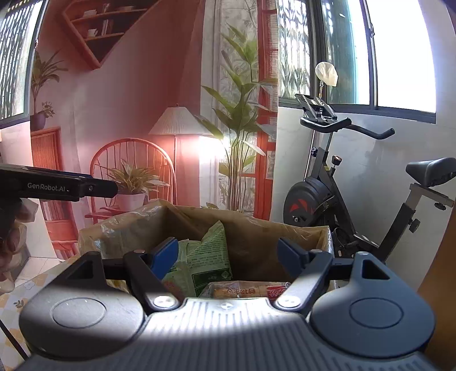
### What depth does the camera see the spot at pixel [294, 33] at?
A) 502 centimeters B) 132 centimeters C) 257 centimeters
B

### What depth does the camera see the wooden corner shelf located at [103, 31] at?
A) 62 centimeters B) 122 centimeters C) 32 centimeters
A

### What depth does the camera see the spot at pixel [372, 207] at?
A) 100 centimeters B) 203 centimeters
A

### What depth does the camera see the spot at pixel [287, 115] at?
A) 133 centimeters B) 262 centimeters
A

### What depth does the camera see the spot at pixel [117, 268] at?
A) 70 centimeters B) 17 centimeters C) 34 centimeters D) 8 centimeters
D

